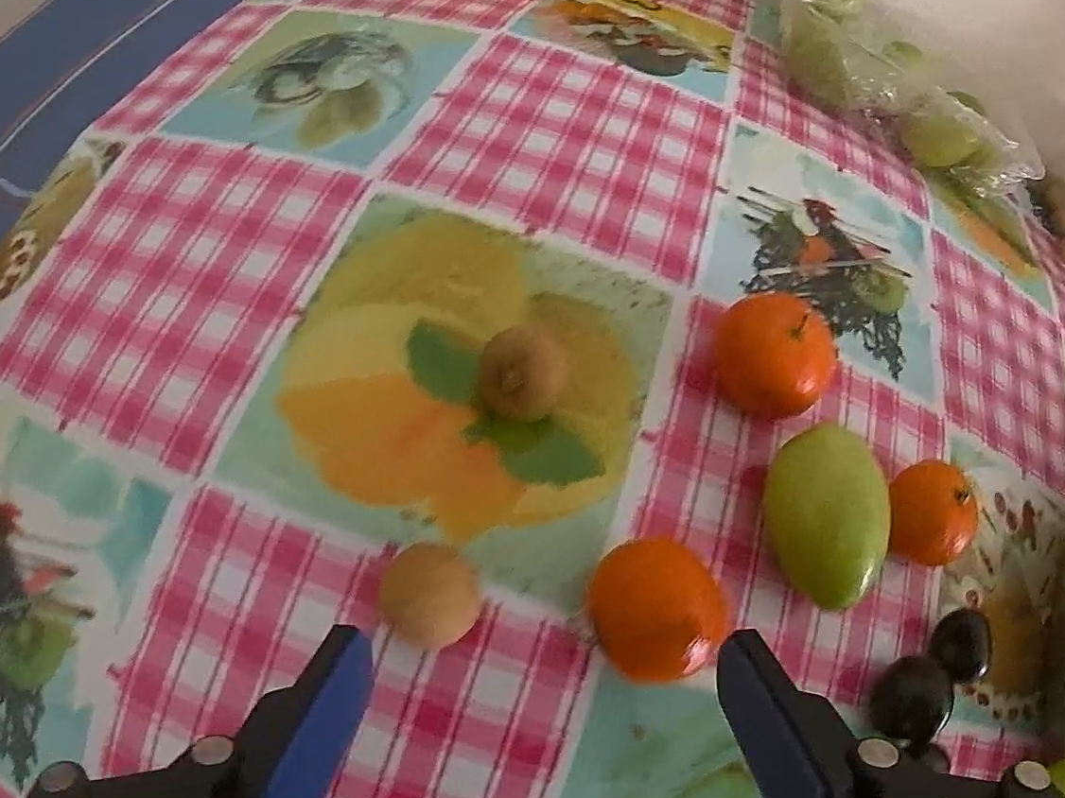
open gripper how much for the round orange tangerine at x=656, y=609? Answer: 3.2 cm
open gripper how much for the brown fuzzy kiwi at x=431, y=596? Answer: 2.5 cm
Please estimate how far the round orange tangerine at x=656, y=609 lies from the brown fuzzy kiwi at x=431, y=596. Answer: 5.1 cm
